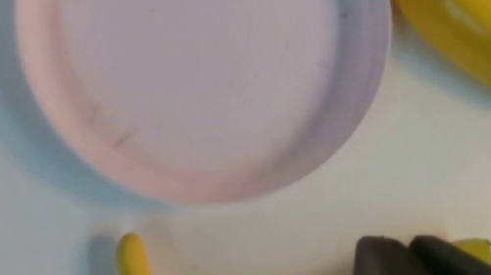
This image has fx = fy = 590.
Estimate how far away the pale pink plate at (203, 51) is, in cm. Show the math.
Actual span: about 18.4 cm
Opposite edges: (22, 58), (385, 58)
Apparent span = 385 - 22 = 363 px
Distance = focal length * actual span / apparent span = 590 * 18.4 / 363 = 29.9 cm
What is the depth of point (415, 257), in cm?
10.0
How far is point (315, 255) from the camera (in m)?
0.293
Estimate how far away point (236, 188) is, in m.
0.291
